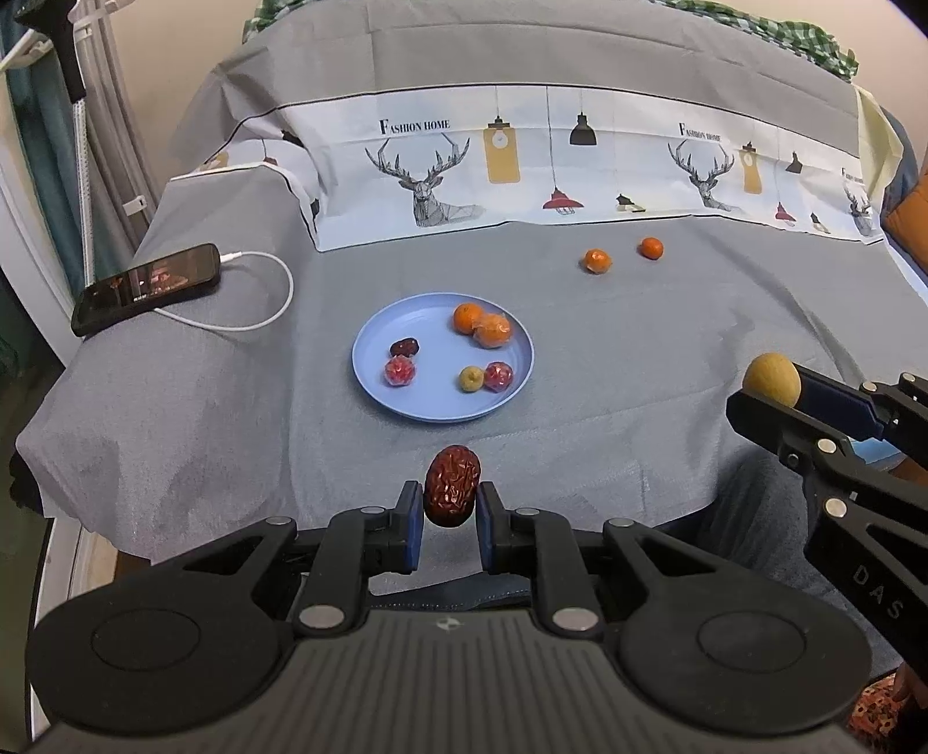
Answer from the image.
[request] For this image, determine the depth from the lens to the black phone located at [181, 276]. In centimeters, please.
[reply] Roughly 34.2 centimeters from the viewpoint.
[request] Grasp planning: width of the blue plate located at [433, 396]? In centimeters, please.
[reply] 20.3 centimeters, roughly.
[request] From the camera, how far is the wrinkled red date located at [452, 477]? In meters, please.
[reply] It's 0.152 meters away.
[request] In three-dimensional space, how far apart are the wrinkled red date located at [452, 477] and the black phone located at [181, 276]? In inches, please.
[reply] Best guess: 13.7 inches.
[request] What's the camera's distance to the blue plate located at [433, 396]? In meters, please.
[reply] The camera is 0.462 meters from the blue plate located at [433, 396].
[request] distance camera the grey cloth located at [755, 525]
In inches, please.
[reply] Somewhere near 11.9 inches.
